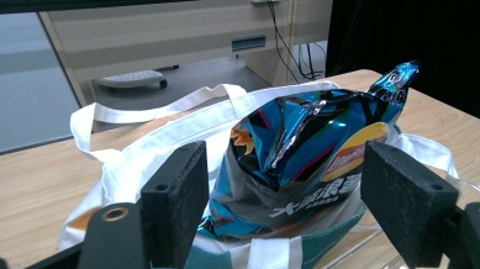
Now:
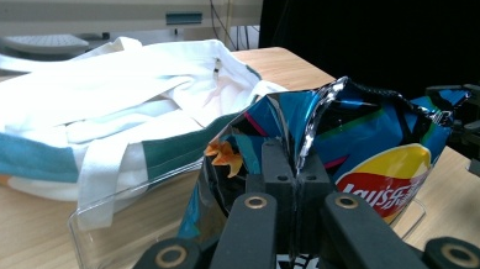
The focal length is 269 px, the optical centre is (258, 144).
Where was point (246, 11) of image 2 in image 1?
[309, 29]
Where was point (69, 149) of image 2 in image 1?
[227, 255]
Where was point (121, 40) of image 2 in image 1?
[225, 87]
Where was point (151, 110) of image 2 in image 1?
hidden
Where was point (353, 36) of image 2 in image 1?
[435, 43]
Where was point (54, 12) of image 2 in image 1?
[138, 52]
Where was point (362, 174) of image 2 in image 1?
moved
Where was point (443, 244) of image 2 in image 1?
on the gripper
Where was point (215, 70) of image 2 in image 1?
hidden
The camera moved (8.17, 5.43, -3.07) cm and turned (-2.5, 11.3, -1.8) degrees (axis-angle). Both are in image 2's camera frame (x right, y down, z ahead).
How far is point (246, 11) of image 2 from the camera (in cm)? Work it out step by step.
In image 1: (309, 29)
Lens distortion: small
Corrected for the turn = (309, 29) rotated by (2.5, -11.3, 1.8) degrees = (260, 18)
Parallax in x = 260 - 246 = 14 px
Pixels from centre = 260 - 258 = 2 px
Depth = (focal length * move right - pixels from centre * move ahead) / parallax = (269 * 8.17 - 2 * (-3.07)) / 14 = (2197.73 - (-6.14)) / 14 = 2203.87 / 14 = 157.4 cm
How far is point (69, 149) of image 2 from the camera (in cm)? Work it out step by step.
In image 1: (227, 255)
Lens distortion: small
Corrected for the turn = (227, 255) rotated by (2.5, -11.3, 1.8) degrees = (169, 244)
Parallax in x = 169 - 69 = 100 px
Pixels from centre = 169 - 258 = -89 px
Depth = (focal length * move right - pixels from centre * move ahead) / parallax = (269 * 8.17 - (-89) * (-3.07)) / 100 = (2197.73 - 273.23) / 100 = 1924.5 / 100 = 19.2 cm
